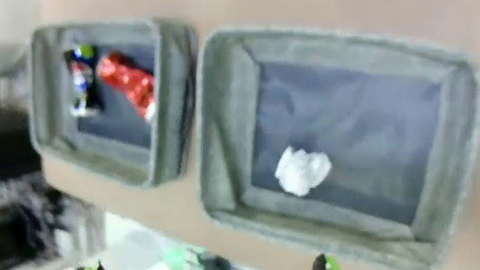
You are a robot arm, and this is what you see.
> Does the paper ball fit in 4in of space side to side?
Yes.
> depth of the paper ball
15.8in.
